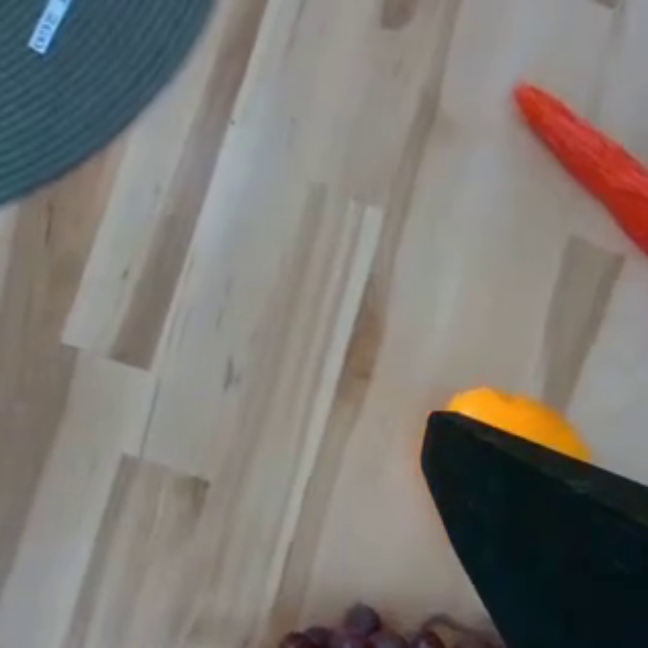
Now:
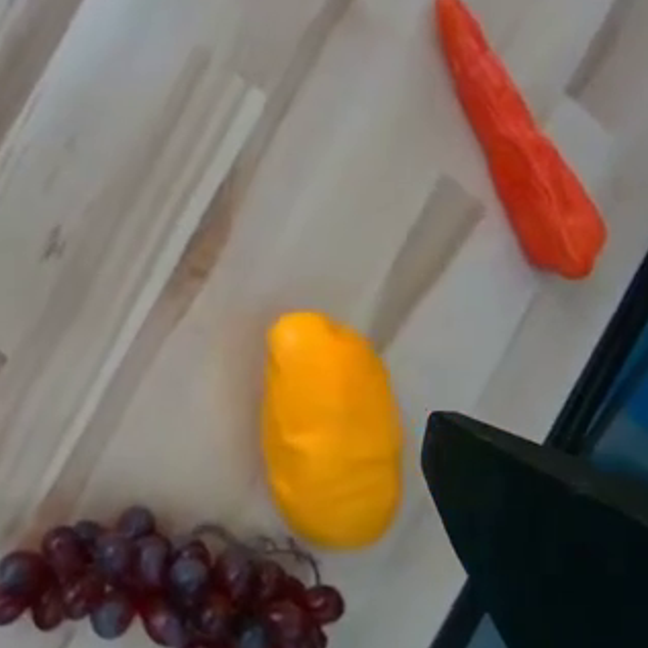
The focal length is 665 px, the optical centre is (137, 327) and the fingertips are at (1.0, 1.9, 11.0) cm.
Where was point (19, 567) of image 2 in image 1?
out of view
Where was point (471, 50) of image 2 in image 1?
[561, 124]
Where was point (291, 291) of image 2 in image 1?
[454, 372]
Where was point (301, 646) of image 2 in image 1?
out of view
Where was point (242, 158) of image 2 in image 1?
[376, 265]
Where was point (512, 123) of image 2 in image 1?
[625, 176]
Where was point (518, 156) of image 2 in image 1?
[642, 203]
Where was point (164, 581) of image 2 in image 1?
out of view
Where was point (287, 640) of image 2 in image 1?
out of view
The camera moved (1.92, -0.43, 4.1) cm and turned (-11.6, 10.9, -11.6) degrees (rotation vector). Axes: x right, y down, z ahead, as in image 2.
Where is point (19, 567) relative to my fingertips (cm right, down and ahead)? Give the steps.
Match in image 1: out of view, so can't triangulate
Estimated depth ≈ 26.7 cm
Right of the camera = (x − centre x) × depth ÷ focal length = (19 − 137) × 26.7 ÷ 665 = -4.7 cm
Down from the camera = (y − centre y) × depth ÷ focal length = (567 − 327) × 26.7 ÷ 665 = 9.6 cm
From the fingertips = (right, down, depth) − fingertips = (-4.7, 9.6, 26.7) − (1.0, 1.9, 11.0) = (-5.7, 7.7, 15.7) cm
Between the fingers? no
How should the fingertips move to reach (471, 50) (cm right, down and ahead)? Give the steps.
Match in image 1: (561, 124)
Lens distortion: small, but the parallax is too slight for a reliable depth
Estimated depth ≈ 29.0 cm
Right of the camera ≈ 14.7 cm
Down from the camera ≈ -12.3 cm
From the fingertips = (right, down, depth) − fingertips = (14.7, -12.3, 29.0) − (1.0, 1.9, 11.0) = (13.7, -14.2, 18.0) cm
Between the fingers? no
